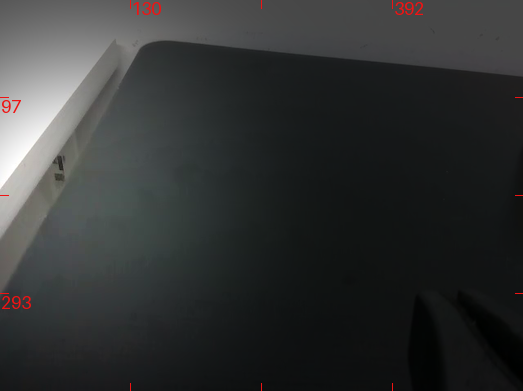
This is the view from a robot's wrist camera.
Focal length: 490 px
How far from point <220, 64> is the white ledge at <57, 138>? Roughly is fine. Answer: 20 centimeters
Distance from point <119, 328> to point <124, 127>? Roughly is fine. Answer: 20 centimeters
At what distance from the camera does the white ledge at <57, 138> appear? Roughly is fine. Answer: 42 centimeters
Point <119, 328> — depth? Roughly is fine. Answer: 27 centimeters
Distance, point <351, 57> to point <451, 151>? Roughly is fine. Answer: 20 centimeters
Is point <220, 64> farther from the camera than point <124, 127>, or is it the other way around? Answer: Point <220, 64>
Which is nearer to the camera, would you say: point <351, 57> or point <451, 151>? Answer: Point <451, 151>
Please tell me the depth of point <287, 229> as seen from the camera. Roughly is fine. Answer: 34 centimeters
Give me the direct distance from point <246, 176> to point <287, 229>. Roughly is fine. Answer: 6 centimeters
